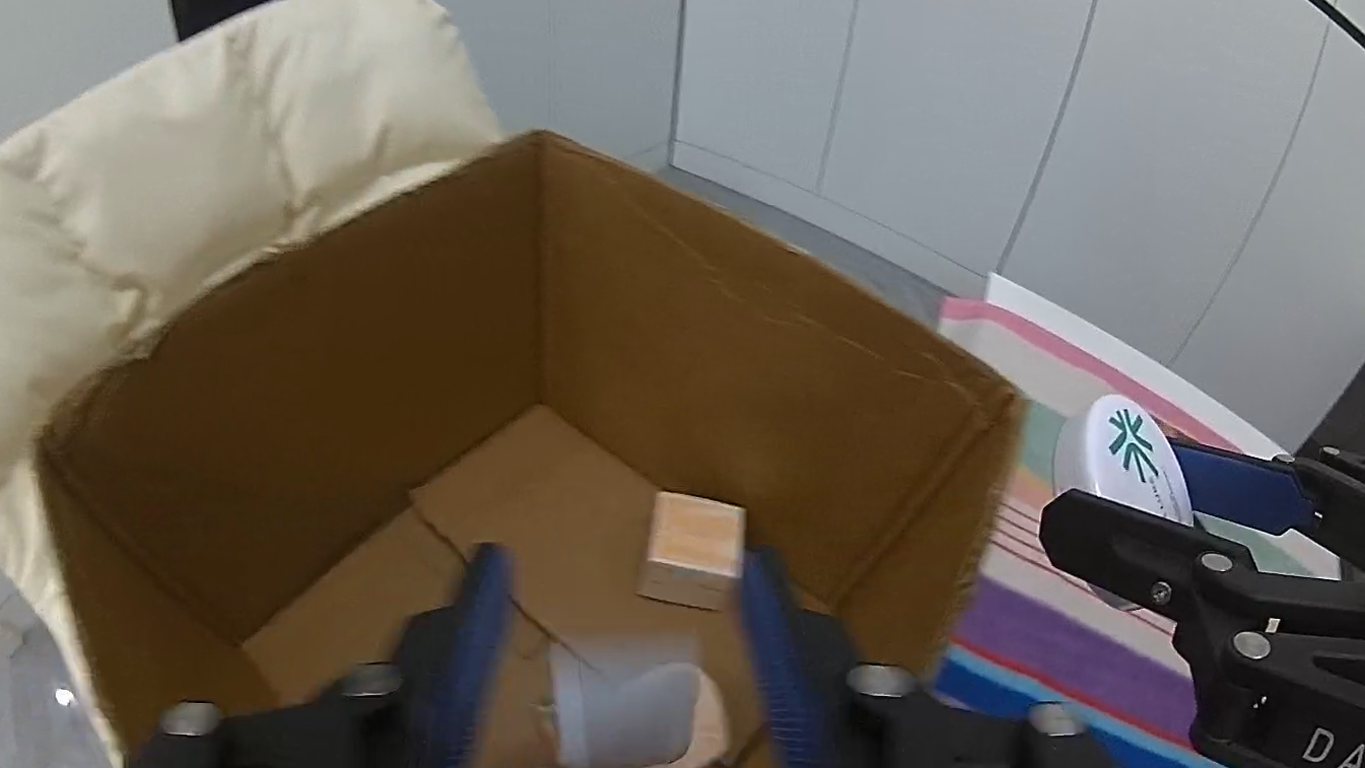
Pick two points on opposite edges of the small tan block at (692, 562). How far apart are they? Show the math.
Physical size ≈ 6.6 cm
Endpoints: (684, 605), (705, 499)
Apparent size = √((705 - 684)² + (605 - 499)²) = 108 px
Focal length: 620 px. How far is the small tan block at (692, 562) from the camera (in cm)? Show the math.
Depth = focal length × physical size / apparent size = 620 × 6.6 / 108 = 37.9 cm
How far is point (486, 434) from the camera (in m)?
0.43
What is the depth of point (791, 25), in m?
1.15
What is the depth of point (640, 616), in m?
0.36
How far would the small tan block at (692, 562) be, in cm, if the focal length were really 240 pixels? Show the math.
Depth = focal length × physical size / apparent size = 240 × 6.6 / 108 = 14.7 cm
